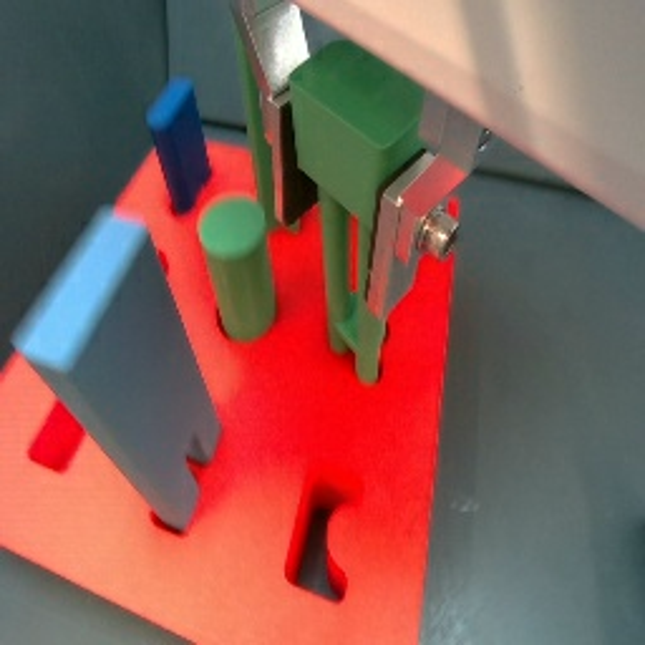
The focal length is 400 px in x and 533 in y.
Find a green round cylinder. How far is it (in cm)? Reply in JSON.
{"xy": [233, 233], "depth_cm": 18.7}
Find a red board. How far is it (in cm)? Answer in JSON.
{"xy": [301, 434], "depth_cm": 19.2}
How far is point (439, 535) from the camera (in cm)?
21.6
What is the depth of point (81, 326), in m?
0.100
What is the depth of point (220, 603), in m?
0.159
